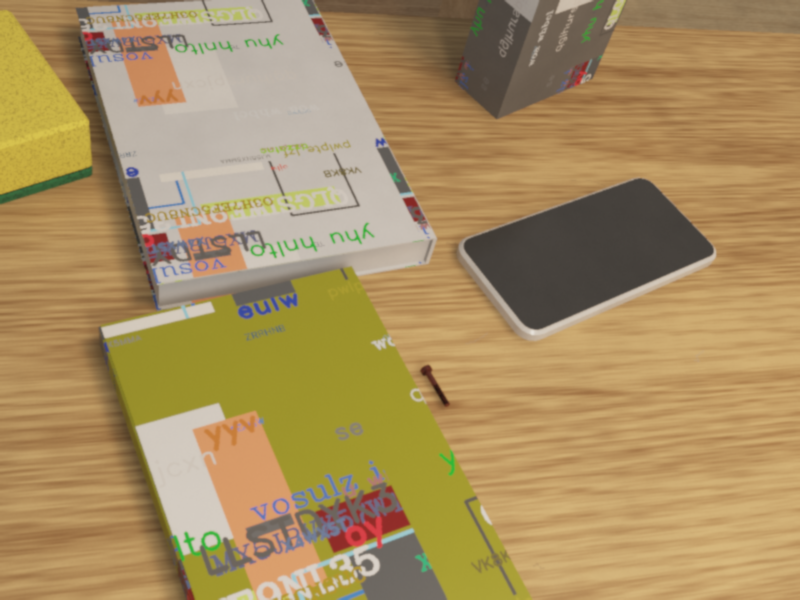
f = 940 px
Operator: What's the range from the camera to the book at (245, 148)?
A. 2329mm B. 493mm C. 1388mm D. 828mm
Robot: B
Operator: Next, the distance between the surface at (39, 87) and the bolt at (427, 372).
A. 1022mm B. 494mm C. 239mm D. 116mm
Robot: C
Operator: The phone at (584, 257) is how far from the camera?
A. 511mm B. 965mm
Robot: A
